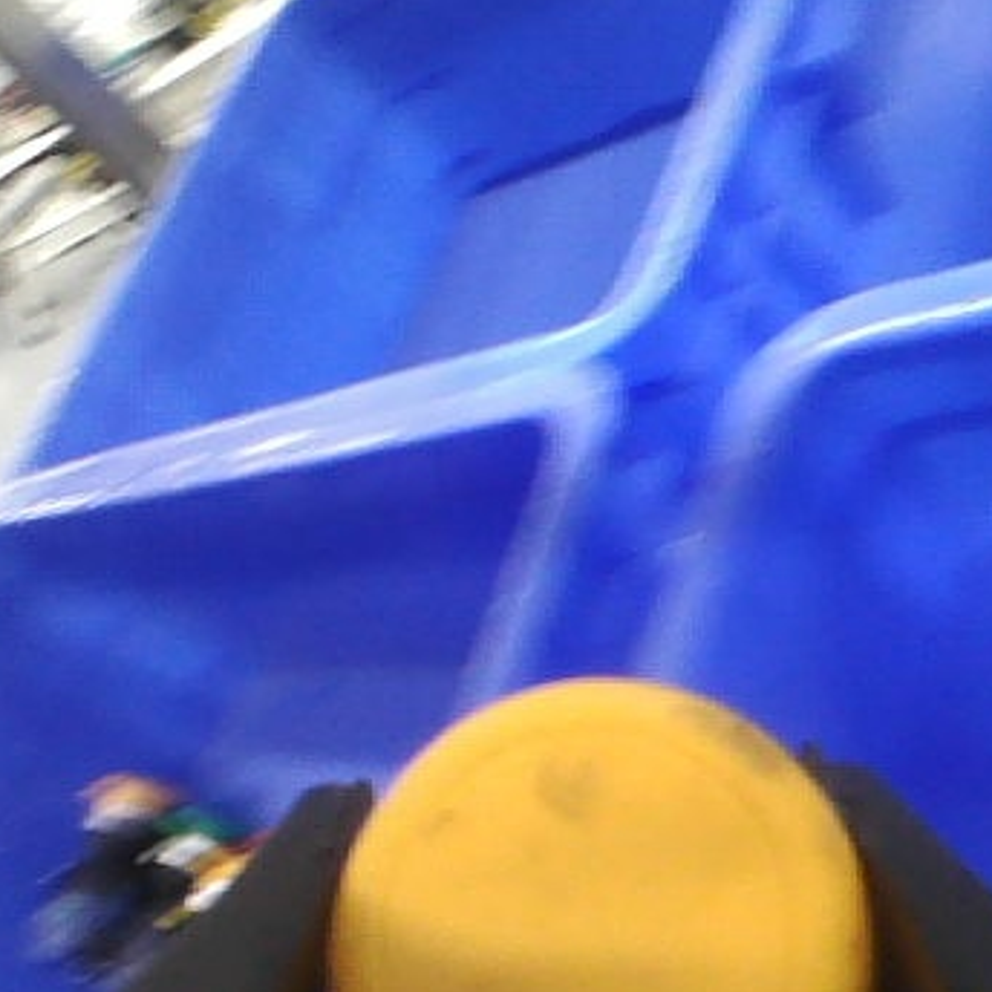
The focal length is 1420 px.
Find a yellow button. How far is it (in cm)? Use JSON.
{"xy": [604, 955], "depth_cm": 9.2}
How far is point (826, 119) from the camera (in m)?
0.435
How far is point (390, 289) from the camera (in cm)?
83.8
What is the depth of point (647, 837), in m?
0.096
